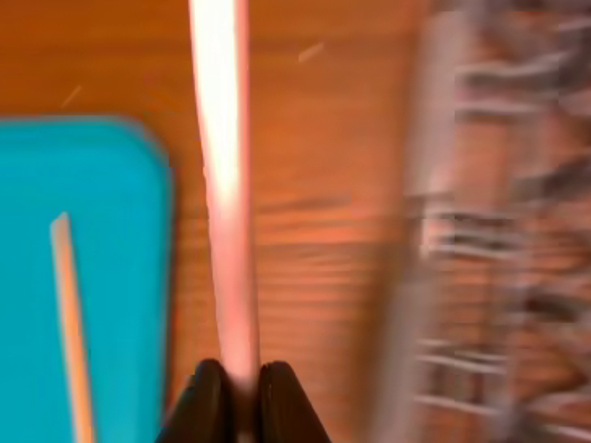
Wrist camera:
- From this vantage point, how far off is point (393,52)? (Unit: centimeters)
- around 29cm
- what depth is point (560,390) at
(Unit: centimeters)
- around 26cm
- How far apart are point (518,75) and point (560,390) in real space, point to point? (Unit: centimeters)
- around 15cm
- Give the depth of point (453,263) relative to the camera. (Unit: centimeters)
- around 27cm
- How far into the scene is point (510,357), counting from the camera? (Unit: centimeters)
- around 26cm
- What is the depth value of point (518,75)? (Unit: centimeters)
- around 27cm
